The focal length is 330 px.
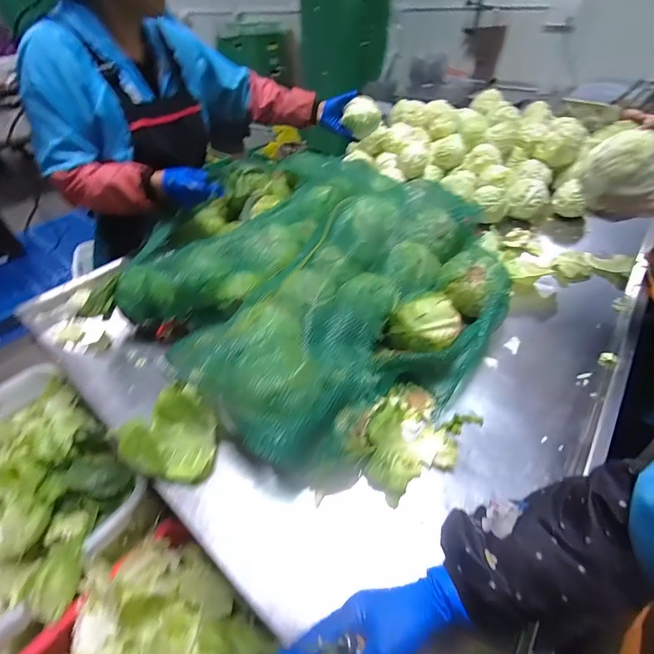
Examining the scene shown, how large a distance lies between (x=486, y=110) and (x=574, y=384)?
4.238ft

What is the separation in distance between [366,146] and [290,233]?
853 millimetres

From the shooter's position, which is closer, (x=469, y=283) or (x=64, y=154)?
(x=469, y=283)

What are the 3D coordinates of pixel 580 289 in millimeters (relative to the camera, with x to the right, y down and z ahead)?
(639, -96, 842)

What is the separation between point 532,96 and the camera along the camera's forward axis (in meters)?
2.025

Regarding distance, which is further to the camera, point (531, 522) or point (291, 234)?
point (291, 234)

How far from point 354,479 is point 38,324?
2.790 ft

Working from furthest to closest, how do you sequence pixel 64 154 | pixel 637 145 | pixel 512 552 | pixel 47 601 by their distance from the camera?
pixel 64 154 → pixel 47 601 → pixel 637 145 → pixel 512 552

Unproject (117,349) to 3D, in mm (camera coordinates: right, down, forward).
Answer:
(-473, 50, 755)

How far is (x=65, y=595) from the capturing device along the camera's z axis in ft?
1.942

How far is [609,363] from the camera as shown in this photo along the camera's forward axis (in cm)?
67.3

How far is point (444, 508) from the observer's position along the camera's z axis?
503 millimetres

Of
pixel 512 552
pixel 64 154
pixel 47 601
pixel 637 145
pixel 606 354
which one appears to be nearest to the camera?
pixel 512 552

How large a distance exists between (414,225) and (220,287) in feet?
1.625

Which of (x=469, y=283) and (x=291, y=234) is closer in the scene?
(x=469, y=283)

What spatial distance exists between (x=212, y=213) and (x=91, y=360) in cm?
49.8

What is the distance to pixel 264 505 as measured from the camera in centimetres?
52.8

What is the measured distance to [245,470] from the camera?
1.805ft

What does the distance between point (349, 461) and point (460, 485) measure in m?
0.175

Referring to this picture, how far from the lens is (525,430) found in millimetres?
580

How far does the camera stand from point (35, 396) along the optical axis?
1.047 m

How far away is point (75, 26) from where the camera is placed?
730 mm

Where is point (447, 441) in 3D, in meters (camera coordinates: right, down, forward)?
(0.198, 0.187, 0.547)
